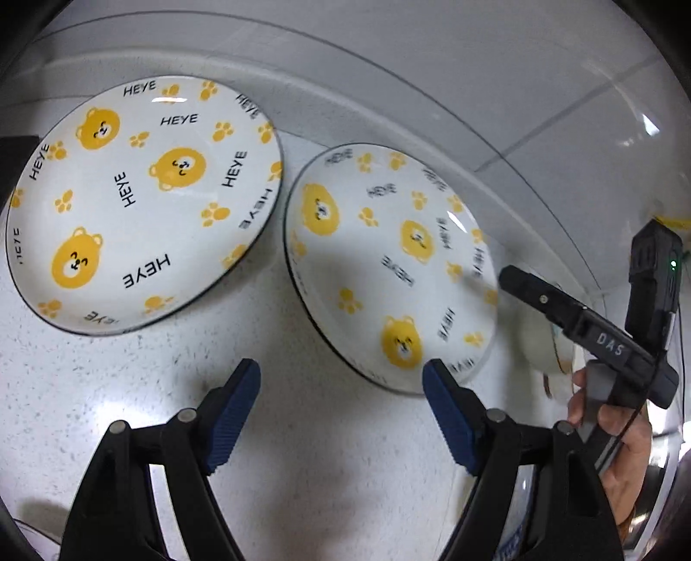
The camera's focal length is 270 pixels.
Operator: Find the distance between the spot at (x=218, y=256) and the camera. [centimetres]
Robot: 12.9 cm.
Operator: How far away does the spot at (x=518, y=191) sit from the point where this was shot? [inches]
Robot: 8.9 in.
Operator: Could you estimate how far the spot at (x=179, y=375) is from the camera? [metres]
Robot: 0.109 m.
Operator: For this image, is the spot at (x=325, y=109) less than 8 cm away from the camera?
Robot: No.
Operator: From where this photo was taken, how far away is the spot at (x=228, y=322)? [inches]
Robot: 5.1 in.
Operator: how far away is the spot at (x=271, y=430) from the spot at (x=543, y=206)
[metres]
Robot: 0.341 m.
